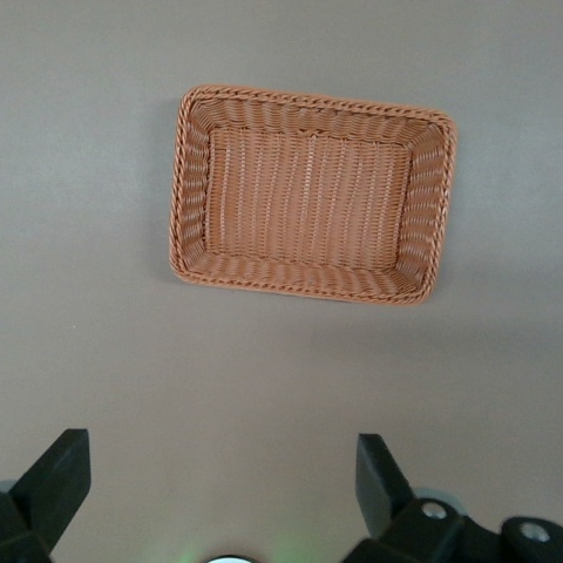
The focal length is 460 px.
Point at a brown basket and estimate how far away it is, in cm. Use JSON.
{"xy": [314, 196], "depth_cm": 62.6}
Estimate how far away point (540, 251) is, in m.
0.639
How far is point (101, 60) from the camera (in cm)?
60.0
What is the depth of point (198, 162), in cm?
59.6
